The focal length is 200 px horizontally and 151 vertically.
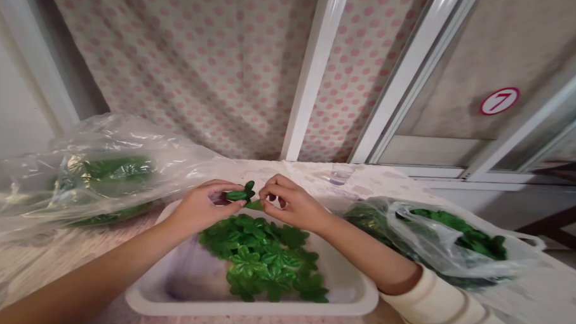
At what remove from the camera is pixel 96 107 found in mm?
708

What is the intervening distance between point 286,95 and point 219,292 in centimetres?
75.4

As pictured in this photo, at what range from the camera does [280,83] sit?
720mm

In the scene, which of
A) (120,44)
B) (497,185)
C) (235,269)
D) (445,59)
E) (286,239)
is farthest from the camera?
(497,185)

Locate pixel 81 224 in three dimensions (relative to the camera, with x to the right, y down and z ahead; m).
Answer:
(-0.344, 0.137, 0.258)

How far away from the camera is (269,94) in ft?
2.386

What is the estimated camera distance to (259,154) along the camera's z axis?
35.77 inches

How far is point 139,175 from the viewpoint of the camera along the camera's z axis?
26.9cm

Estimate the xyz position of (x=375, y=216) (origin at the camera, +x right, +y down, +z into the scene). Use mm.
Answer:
(140, 122, 364)

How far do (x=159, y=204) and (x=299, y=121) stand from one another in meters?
0.545

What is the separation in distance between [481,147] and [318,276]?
1083mm

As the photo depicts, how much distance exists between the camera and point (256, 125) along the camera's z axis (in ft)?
2.577

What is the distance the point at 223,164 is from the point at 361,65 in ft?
2.164

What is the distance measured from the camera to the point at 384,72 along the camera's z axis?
78.7 cm

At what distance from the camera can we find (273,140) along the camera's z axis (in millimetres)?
845

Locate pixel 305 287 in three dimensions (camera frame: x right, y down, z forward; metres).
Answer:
(0.024, 0.237, 0.278)

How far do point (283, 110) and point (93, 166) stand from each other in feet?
2.145

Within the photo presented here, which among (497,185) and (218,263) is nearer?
(218,263)

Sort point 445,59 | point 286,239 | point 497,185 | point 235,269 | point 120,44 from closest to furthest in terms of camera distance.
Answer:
point 235,269 → point 286,239 → point 120,44 → point 445,59 → point 497,185

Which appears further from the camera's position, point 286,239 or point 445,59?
point 445,59

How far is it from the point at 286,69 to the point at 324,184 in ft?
1.676

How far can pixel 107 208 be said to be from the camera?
221 millimetres
